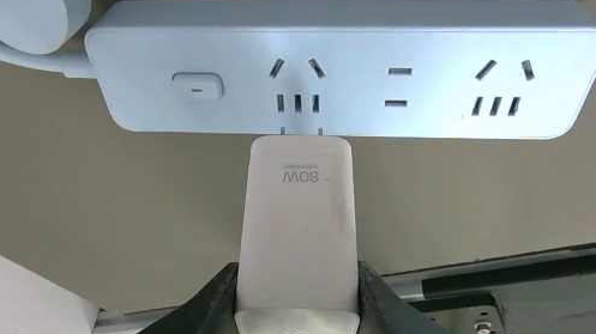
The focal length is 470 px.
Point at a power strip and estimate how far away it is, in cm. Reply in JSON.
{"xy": [503, 68], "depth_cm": 15.3}
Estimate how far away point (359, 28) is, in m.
0.15
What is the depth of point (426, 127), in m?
0.17
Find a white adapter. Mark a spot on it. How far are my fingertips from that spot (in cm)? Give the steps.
Where the fingertips would meet: at (298, 274), depth ≈ 14.9 cm
White adapter: at (298, 263), depth ≈ 12.1 cm
Ahead = object depth − fingertip depth = 12.1 − 14.9 = -2.8 cm
Right of the fingertips ≈ 0.0 cm
Down from the fingertips ≈ -0.6 cm
Straight-line distance = √(ahead² + right² + down²) = √((-2.8)² + 0.0² + (-0.6)²) = 2.9 cm
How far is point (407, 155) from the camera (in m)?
0.23
